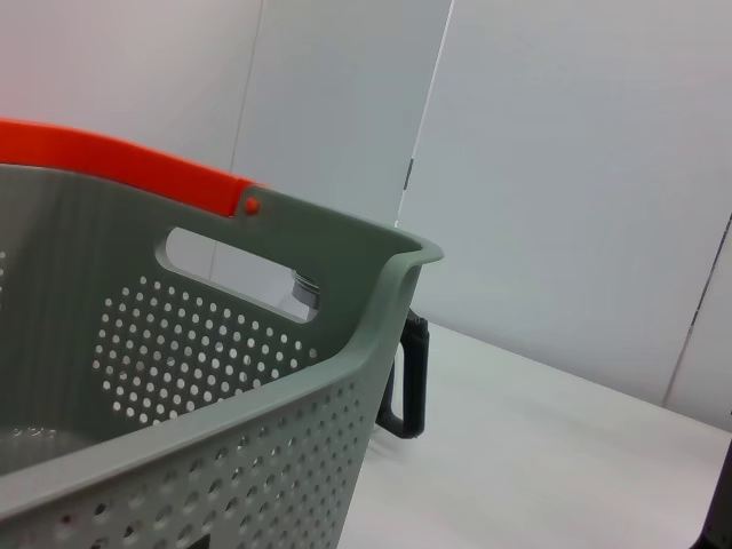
Query: Give me the depth of pixel (676,157).
1. 30.2 cm
2. 49.6 cm
3. 18.4 cm
4. 81.5 cm
Result: 4. 81.5 cm
Query: Give me the depth of pixel (685,461).
1. 313.9 cm
2. 144.8 cm
3. 30.8 cm
4. 66.8 cm
Result: 4. 66.8 cm
Query: Give me the depth of pixel (446,224).
1. 43.6 cm
2. 93.2 cm
3. 20.4 cm
Result: 2. 93.2 cm
Query: Give me the depth of pixel (394,451).
1. 53.7 cm
2. 76.8 cm
3. 109.8 cm
Result: 1. 53.7 cm
Query: Give me the depth of pixel (623,228).
1. 84.6 cm
2. 39.9 cm
Result: 1. 84.6 cm
Query: Give me the depth of pixel (422,430).
1. 7.3 cm
2. 27.1 cm
3. 14.1 cm
4. 52.2 cm
Result: 4. 52.2 cm
